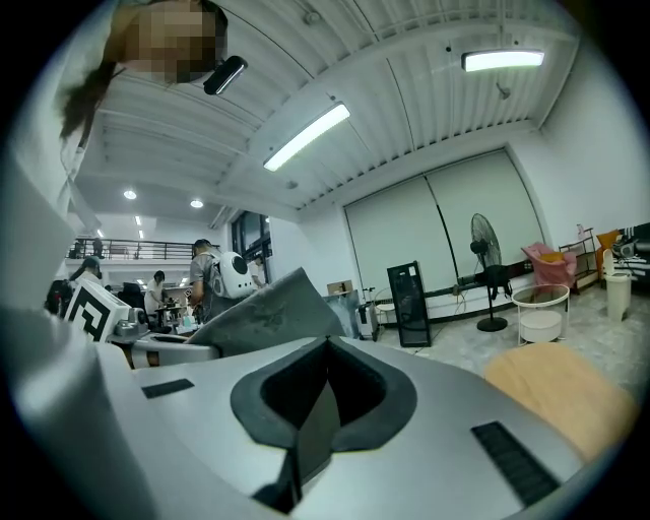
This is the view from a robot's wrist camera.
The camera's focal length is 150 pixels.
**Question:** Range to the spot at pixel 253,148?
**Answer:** The depth is 1.61 m.

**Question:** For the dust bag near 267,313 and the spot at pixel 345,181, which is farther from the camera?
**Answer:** That's the spot at pixel 345,181.

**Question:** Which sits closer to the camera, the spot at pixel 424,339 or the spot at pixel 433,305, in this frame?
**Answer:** Going with the spot at pixel 424,339.

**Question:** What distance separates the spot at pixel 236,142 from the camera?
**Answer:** Roughly 1.54 m.

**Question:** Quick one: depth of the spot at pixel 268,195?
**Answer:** The spot at pixel 268,195 sits about 2.89 m away.

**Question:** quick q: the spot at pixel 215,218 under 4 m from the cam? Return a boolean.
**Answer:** False

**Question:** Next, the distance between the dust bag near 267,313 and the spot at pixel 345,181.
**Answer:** My estimate is 3.31 m.

